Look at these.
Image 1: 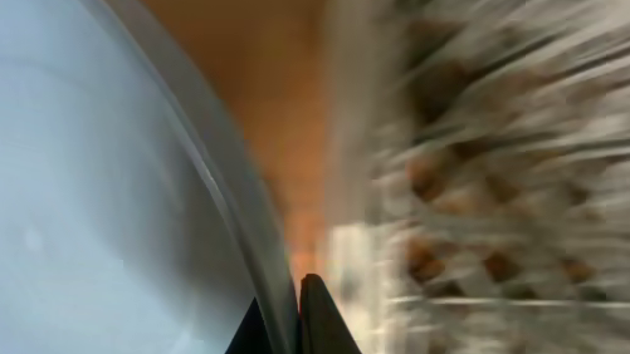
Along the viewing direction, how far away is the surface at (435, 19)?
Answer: 290 mm
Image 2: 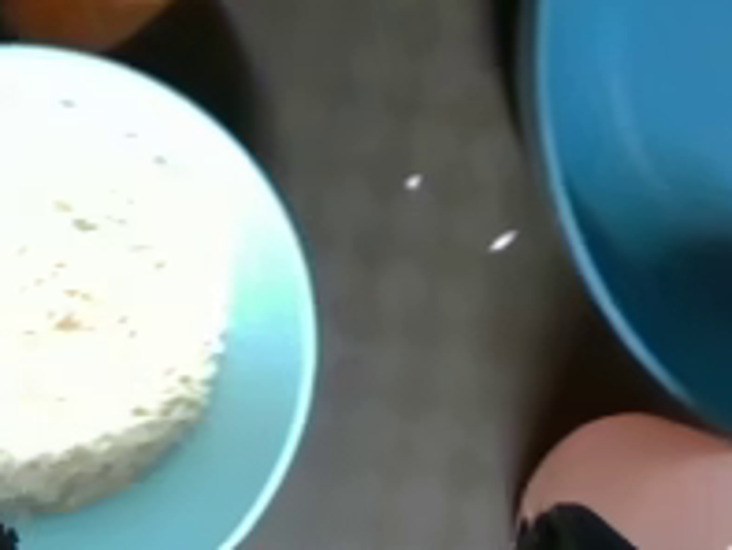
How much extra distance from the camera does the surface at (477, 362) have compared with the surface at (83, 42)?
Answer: 68 mm
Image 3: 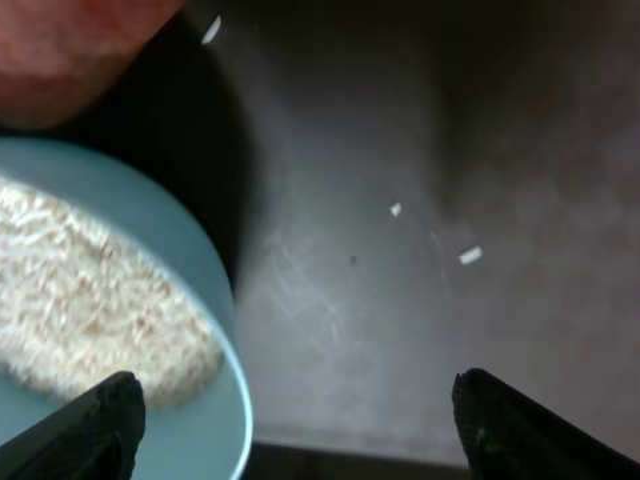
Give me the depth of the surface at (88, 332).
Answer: 122 mm
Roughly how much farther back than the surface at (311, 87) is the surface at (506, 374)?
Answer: 49 mm
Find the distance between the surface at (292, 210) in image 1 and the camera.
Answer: 276 mm
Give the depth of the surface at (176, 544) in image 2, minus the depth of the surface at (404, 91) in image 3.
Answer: 147 mm
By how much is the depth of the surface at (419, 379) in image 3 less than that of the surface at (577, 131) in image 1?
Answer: 148 mm
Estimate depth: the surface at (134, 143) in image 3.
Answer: 111 mm
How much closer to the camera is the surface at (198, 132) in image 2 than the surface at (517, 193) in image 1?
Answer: 64 mm
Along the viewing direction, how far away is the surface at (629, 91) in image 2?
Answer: 304 mm
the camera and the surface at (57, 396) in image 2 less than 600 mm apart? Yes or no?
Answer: yes
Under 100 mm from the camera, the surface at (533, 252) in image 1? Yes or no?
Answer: no
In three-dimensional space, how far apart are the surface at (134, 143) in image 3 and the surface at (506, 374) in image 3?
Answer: 143 mm
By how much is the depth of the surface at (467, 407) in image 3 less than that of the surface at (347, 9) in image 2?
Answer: 190 mm
